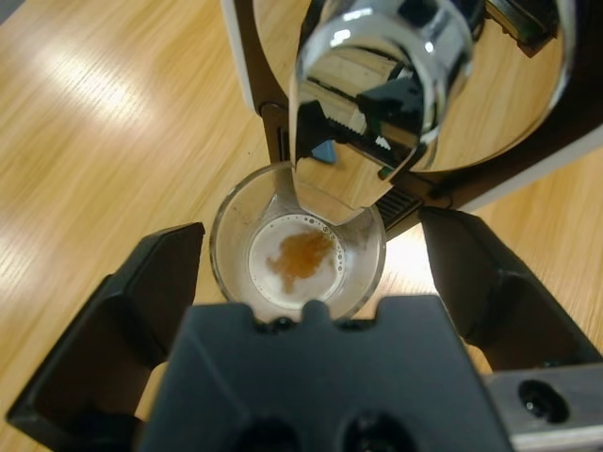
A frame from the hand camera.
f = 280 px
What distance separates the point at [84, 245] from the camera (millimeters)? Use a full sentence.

The z-distance from the camera to the point at [84, 245] is 209 millimeters.

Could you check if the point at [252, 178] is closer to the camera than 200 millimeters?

yes

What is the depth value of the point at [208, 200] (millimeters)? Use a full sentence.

The distance between the lens and the point at [208, 200] is 223 millimeters.

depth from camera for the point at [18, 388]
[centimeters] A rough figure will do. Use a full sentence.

In camera coordinates, the point at [18, 388] has a depth of 19 centimeters.

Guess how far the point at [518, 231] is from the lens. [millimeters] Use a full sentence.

Looking through the camera, the point at [518, 231] is about 237 millimeters away.

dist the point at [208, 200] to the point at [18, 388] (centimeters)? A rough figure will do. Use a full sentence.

The distance of the point at [208, 200] from the point at [18, 388] is about 19 centimeters.

